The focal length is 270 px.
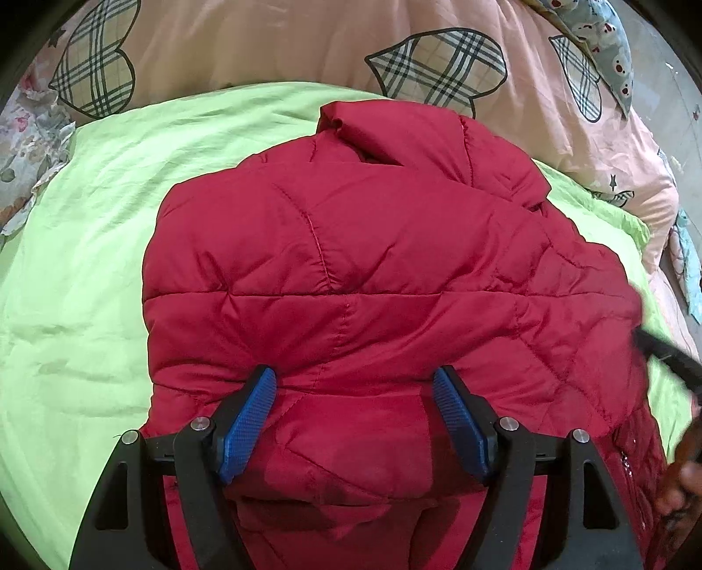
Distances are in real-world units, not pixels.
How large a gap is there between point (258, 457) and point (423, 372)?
0.076 m

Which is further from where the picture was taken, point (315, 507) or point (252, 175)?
point (252, 175)

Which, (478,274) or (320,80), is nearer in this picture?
(478,274)

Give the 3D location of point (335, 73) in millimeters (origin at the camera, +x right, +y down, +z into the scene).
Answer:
(-20, -283, 268)

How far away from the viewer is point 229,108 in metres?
0.226

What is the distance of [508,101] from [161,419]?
1.637 ft

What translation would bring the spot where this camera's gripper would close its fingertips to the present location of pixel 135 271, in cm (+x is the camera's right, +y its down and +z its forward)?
(-15.6, -5.0, 2.1)

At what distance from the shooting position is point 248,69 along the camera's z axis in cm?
22.2

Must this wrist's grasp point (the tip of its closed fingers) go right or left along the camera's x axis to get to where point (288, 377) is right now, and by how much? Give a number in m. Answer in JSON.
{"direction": "left", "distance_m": 0.026}

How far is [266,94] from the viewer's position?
9.31 inches

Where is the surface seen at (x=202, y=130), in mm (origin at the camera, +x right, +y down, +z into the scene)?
(-154, -169, 214)

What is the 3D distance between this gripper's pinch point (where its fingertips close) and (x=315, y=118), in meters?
0.258

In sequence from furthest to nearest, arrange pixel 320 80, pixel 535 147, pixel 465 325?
1. pixel 535 147
2. pixel 320 80
3. pixel 465 325

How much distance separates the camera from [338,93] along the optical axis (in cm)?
25.7

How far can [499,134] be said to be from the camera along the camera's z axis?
0.331 m

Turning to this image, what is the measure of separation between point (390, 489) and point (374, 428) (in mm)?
27

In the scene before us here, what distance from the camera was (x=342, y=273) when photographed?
0.105 m

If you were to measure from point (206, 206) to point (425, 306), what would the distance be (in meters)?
0.108

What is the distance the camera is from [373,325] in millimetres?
105

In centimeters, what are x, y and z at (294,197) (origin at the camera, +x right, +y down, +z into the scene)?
(-2.5, -4.2, 11.3)

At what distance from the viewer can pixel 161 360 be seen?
94 millimetres

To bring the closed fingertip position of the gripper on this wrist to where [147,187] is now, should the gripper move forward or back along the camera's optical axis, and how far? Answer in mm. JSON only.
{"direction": "forward", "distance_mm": 52}

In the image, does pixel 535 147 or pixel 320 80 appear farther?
pixel 535 147

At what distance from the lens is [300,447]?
0.294 feet

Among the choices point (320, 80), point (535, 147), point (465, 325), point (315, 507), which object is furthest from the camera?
point (535, 147)

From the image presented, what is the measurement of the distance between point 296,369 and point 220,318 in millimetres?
37
